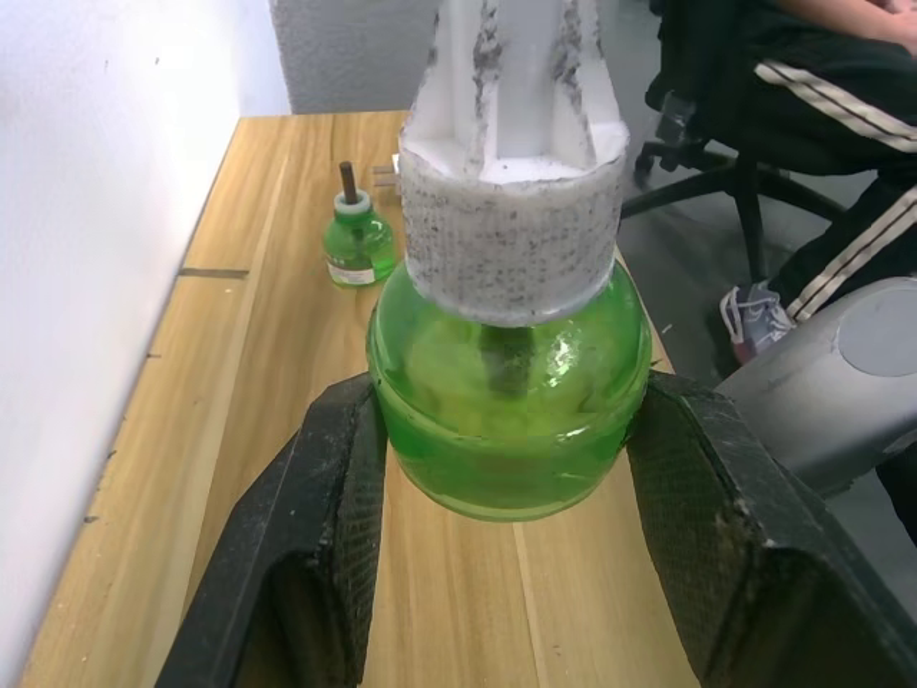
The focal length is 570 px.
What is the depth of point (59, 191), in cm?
25.7
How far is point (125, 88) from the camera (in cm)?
32.4
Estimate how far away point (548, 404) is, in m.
0.07
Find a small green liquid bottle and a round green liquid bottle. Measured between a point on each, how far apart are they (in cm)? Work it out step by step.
Small green liquid bottle: pixel (361, 258), depth ≈ 33.5 cm
Round green liquid bottle: pixel (507, 422), depth ≈ 7.6 cm
Offset across the image ≈ 8.8 cm
Depth offset = 33.5 − 7.6 = 25.9 cm
Straight-line distance = √(offset across the image² + depth offset²) = √(8.8² + 25.9²) = 27.4 cm
